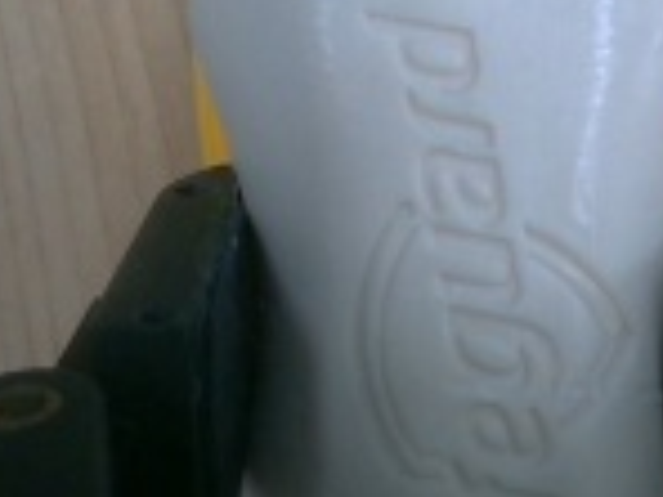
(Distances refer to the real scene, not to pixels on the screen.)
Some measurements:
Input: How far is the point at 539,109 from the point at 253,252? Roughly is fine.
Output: 3 centimeters
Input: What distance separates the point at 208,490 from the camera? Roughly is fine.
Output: 8 centimeters
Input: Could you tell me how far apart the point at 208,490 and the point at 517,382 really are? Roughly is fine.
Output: 3 centimeters
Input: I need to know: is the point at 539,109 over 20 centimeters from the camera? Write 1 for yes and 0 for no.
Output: 0
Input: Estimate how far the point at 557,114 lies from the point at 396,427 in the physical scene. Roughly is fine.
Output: 3 centimeters
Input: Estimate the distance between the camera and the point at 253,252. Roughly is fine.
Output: 9 centimeters
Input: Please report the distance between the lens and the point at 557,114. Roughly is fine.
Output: 8 centimeters
